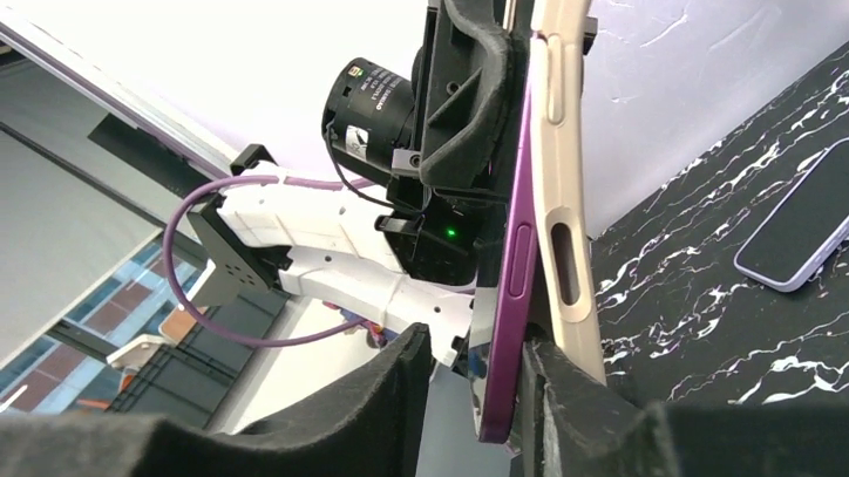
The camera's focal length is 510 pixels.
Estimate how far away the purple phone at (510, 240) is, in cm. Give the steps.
True size ≈ 7.9 cm
Endpoints: (480, 440), (529, 121)
Apparent size = √((529 − 480)² + (440 − 121)²) = 323 px
Depth = focal length × true size ÷ apparent size = 510 × 7.9 ÷ 323 = 12.5 cm
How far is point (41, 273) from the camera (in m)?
2.429
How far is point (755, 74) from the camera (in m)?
0.617
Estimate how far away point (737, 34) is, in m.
0.594
